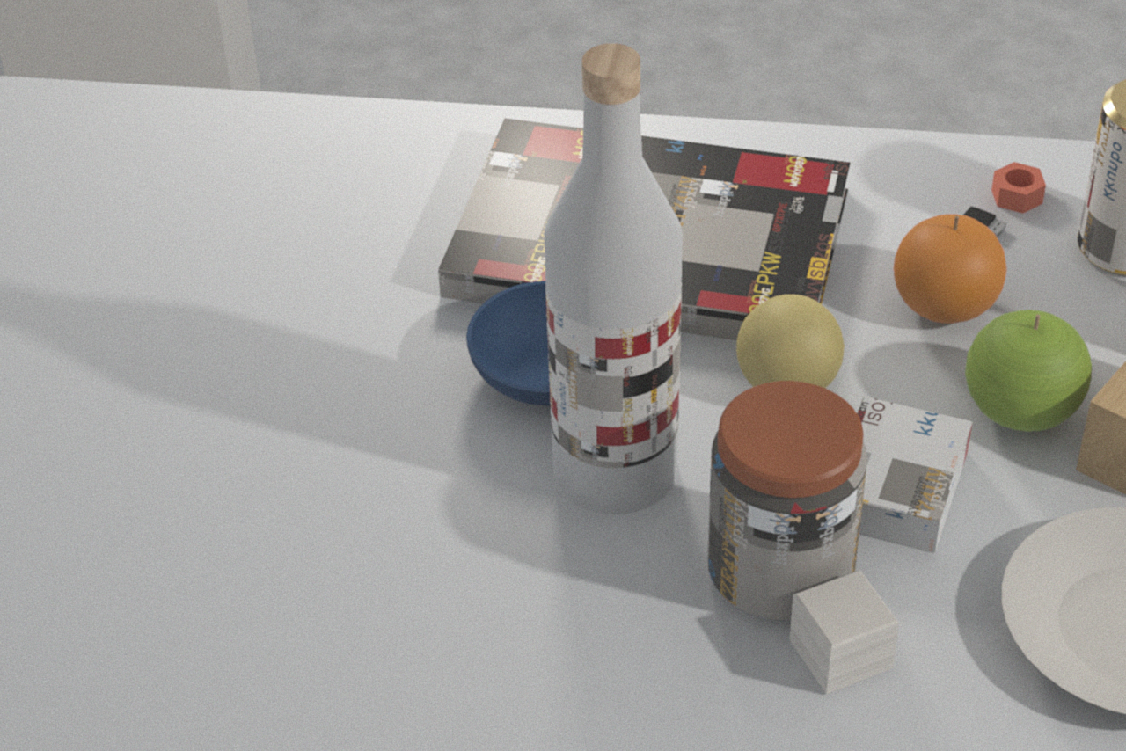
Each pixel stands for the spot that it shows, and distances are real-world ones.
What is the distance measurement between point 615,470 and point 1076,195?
44.1 centimetres

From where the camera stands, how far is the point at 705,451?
50.03 inches

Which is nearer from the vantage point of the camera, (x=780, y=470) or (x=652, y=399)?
(x=780, y=470)

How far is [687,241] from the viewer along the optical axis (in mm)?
1378

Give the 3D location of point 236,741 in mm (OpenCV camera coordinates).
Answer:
(-177, 199, 1121)

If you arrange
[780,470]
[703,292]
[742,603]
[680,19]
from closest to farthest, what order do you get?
[780,470] → [742,603] → [703,292] → [680,19]

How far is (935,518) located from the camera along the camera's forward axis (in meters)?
1.189

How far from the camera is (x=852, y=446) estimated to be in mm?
1109

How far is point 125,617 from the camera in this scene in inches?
46.70

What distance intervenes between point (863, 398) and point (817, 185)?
0.701 feet

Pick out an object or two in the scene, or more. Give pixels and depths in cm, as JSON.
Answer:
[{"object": "box", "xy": [910, 471], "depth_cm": 121.6}, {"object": "bottle", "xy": [613, 306], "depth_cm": 112.0}]

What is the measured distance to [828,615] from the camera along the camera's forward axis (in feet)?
3.677

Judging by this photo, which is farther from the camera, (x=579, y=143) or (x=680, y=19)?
(x=680, y=19)

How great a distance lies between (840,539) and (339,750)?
296 mm

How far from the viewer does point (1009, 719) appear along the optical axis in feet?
3.671

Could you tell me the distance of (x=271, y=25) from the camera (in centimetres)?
329.2

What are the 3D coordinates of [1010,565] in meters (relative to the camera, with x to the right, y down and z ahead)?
(0.254, 0.108, 1.173)

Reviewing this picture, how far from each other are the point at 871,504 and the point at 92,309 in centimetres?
53.8
